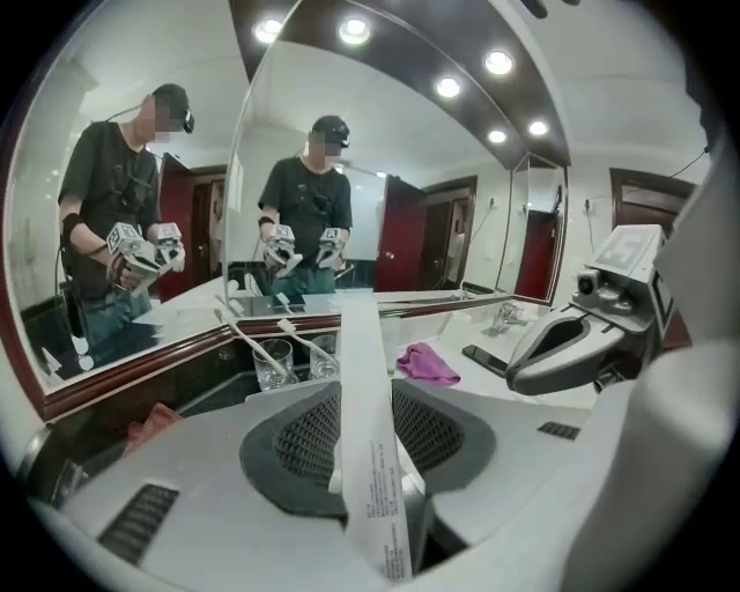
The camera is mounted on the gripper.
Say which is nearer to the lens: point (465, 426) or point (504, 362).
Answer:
point (465, 426)
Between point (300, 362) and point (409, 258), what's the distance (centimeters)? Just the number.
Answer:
186.9
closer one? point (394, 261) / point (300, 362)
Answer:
point (300, 362)
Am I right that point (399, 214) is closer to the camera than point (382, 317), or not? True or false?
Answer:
False.
